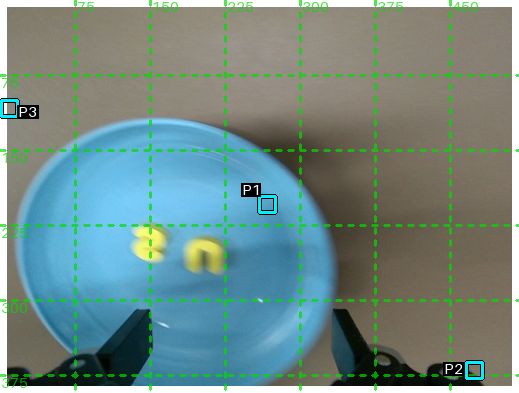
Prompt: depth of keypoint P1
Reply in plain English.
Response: Looking through the camera, keypoint P1 is about 188 mm away.

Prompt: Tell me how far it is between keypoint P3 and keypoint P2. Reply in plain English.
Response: The 3D distance between keypoint P3 and keypoint P2 comes to 378 mm.

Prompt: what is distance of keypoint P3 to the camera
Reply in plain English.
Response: In camera coordinates, keypoint P3 has a depth of 188 mm.

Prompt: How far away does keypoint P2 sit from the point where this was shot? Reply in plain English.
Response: In this image, the depth of keypoint P2 is roughly 237 mm.

